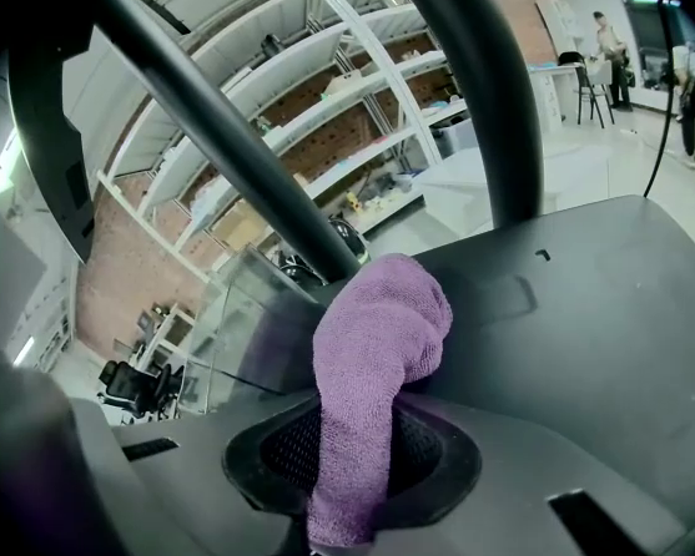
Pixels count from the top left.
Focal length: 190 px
Find the distance between the purple cloth at x=369, y=347 and the camera. [centimetres] Number only. -> 8.5
Find the distance between the point at x=388, y=402 and the camera. [centimetres] Number only. -> 7.2
Find the distance between the point at x=458, y=191 and the camera. [centimetres] Number only. -> 83.0
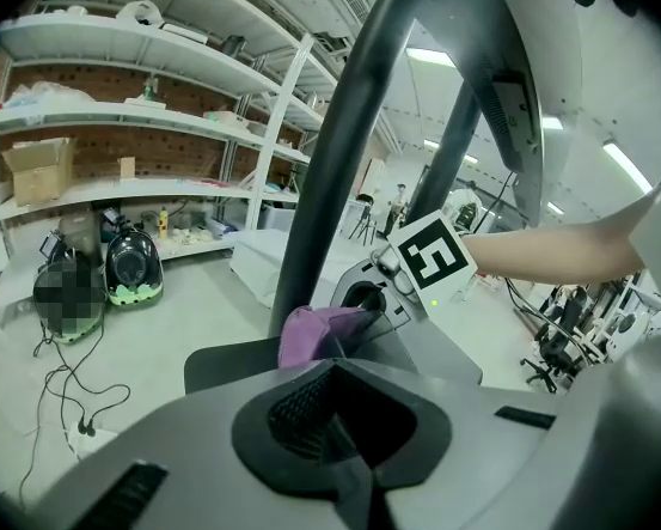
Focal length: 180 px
Find the distance between the point at x=477, y=172 and the camera. [centimetres] Number only. -> 400.5
Find the distance between the pole at x=340, y=150 and the camera. [centimetres] Number only. -> 15.5
Find the distance between the point at x=237, y=257 and the camera. [centimetres] Number only. -> 123.2
